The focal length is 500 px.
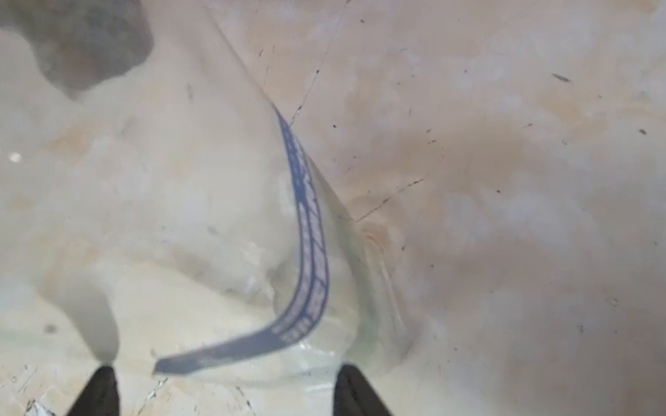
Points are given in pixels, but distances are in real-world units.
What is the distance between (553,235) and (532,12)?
0.321 ft

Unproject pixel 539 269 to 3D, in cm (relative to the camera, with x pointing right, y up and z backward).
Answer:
(7.7, -2.0, -22.8)

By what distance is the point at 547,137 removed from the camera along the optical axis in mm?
239

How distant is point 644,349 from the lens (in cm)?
21.8

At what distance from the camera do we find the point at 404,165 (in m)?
0.25

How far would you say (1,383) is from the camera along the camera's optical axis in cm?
25.9

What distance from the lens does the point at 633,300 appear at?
0.22 m

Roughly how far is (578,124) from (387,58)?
0.09m

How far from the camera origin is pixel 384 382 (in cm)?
22.9

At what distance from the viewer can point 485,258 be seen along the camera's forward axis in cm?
23.2

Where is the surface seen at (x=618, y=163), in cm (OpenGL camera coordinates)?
(11.0, 2.0, -23.2)

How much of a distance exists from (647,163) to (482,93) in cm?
6.4

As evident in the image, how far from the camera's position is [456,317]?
9.03 inches

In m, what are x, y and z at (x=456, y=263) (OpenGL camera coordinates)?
(0.048, -0.019, -0.234)

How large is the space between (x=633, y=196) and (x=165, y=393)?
213mm

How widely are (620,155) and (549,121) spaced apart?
0.03 metres

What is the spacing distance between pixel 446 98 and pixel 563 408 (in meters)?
0.12

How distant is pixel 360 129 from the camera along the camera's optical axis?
0.26 m
